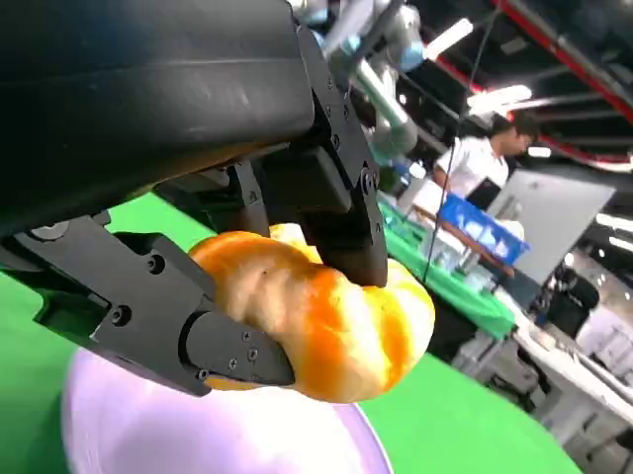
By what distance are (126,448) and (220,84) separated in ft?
0.578

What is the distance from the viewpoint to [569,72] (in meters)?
4.219

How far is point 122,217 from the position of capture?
37.6cm

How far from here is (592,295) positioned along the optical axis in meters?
3.115

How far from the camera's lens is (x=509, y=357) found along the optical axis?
335.0cm

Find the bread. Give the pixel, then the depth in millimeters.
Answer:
(316, 316), 126 millimeters

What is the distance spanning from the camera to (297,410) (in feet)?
0.878

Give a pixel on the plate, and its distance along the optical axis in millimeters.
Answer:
[197,434], 204 millimeters

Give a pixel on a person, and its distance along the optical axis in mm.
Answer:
(485, 157), 2046 mm

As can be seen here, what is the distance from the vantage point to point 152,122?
0.190ft

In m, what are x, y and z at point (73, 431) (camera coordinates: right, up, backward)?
(-0.094, -0.074, -0.147)

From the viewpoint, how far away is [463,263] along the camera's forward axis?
0.980m

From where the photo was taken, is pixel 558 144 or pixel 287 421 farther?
pixel 558 144

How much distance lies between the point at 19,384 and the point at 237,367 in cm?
13.5

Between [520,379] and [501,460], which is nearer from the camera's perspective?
[501,460]

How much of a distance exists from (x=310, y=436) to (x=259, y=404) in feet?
0.129

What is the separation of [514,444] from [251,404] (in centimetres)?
38.0

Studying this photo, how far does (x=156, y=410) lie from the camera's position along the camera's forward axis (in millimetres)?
201

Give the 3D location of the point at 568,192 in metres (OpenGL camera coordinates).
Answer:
(0.816, 0.155, -1.280)
